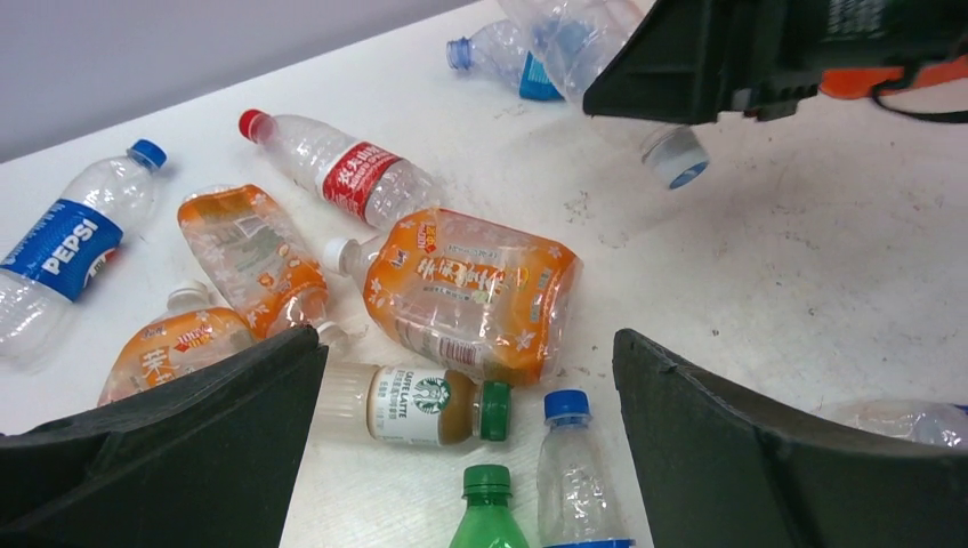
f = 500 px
If the picture were rotated 270 degrees clockwise, would the green-capped bottle near column 485, row 478 appear below or above the red cap near column 247, row 120?
=> above
If the green-capped bottle near column 485, row 478 and the red cap near column 247, row 120 were swept rightward together in the camera's view, which of the red cap near column 247, row 120 or the green-capped bottle near column 485, row 478 would be at the back, liable to be bumped from behind?
=> the red cap
